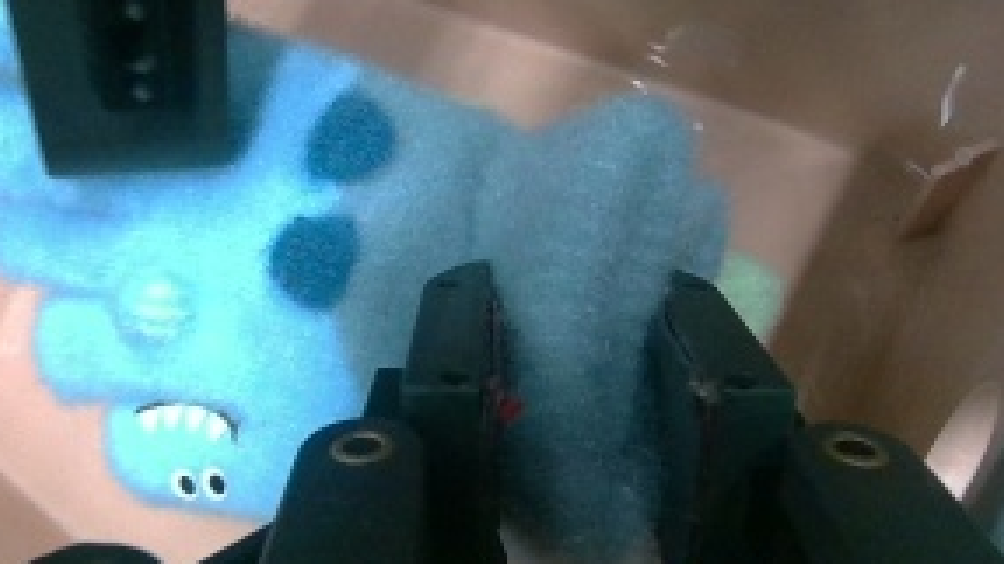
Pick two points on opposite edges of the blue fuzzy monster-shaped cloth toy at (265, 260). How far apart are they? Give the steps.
Real size ≈ 6.8 cm
Edge pixels: (213, 510), (311, 47)
Apparent size = √((311 − 213)² + (510 − 47)²) = 473 px
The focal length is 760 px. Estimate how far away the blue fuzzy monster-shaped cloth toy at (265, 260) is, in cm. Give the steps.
Distance from the camera = focal length × real size ÷ apparent size = 760 × 6.8 ÷ 473 = 10.9 cm
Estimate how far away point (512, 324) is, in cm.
9.0
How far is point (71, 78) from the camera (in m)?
0.08
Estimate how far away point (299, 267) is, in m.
0.10
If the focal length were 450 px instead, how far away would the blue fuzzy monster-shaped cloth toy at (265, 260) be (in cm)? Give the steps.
Distance from the camera = focal length × real size ÷ apparent size = 450 × 6.8 ÷ 473 = 6.5 cm
